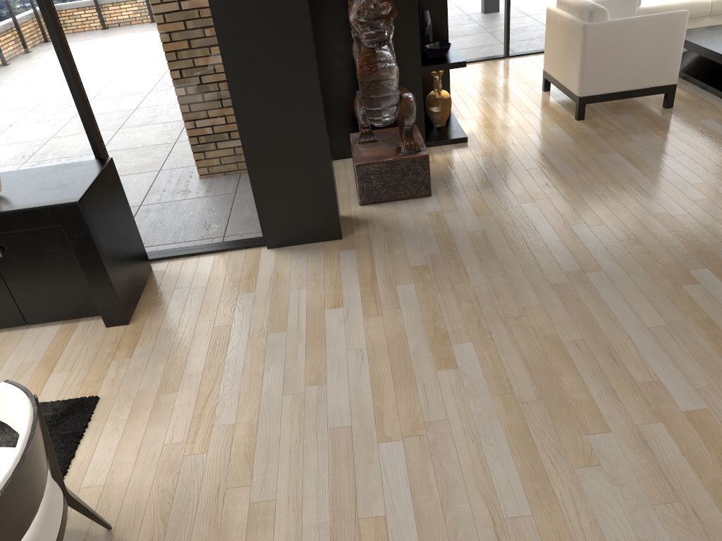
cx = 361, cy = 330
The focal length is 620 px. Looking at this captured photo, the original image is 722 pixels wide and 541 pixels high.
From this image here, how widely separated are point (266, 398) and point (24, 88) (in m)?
2.28

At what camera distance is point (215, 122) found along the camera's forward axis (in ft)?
11.9

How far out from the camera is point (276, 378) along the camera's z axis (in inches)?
115

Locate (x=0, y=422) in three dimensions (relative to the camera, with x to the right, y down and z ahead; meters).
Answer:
(-1.66, 0.42, 2.86)

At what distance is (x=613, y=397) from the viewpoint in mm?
2555

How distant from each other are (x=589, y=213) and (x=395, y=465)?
234 cm

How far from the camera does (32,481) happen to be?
1759 millimetres

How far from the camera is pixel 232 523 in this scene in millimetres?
2261

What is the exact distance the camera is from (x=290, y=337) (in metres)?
3.17

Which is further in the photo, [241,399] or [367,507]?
[241,399]

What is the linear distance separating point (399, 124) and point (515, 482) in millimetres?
2793

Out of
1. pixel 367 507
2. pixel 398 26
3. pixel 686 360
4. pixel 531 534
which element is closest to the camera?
pixel 531 534

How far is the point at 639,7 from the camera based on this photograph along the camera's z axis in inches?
244

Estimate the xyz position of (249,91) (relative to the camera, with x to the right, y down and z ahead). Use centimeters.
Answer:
(-61, -132, 343)

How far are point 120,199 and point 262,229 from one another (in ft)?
2.82

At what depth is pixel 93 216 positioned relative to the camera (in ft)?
10.4

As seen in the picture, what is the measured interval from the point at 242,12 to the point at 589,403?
8.42 feet

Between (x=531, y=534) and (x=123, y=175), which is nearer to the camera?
(x=531, y=534)

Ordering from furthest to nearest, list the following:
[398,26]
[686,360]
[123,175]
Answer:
[398,26] > [123,175] > [686,360]

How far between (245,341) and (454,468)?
1.35 m

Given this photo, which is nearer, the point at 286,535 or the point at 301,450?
the point at 286,535

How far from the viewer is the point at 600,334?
9.51 feet

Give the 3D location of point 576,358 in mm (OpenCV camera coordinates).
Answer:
(962, 126, 2781)
